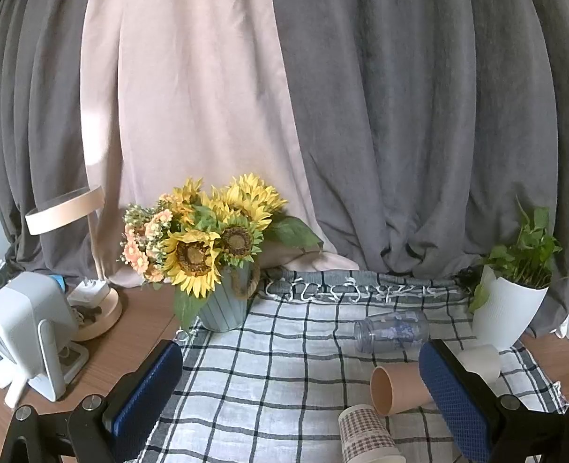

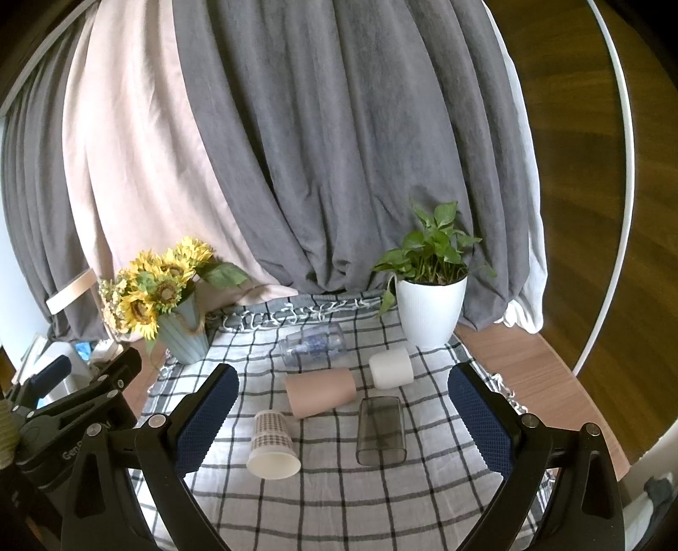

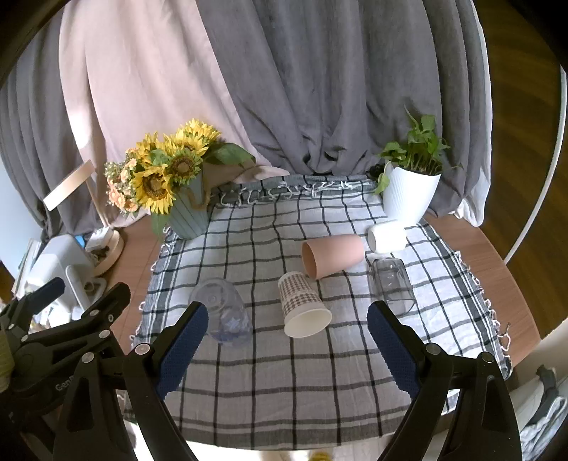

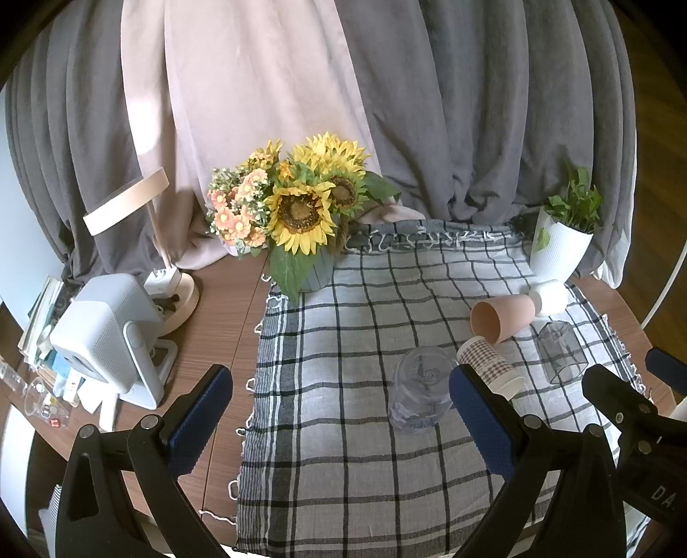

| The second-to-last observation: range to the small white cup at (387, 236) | 15.8 inches |
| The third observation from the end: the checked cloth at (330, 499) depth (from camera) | 10.4 inches |
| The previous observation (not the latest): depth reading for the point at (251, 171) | 24.7 inches |
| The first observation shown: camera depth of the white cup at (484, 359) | 13.0 inches |
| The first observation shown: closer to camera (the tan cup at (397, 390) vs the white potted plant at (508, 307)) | The tan cup |
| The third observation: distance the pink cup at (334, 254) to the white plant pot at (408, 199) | 9.3 inches |
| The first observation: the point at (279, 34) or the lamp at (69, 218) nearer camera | The lamp at (69, 218) |
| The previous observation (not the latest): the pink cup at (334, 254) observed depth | 14.7 inches |
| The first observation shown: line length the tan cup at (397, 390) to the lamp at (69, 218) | 22.7 inches |
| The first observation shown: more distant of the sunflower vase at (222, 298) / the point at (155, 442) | The sunflower vase at (222, 298) |
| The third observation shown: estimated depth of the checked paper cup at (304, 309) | 11.6 inches |
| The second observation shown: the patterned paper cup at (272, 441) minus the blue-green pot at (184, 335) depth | -7.8 inches |
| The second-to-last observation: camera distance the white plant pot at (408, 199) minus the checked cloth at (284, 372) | 5.7 inches |
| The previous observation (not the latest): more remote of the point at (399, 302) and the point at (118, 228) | The point at (118, 228) |
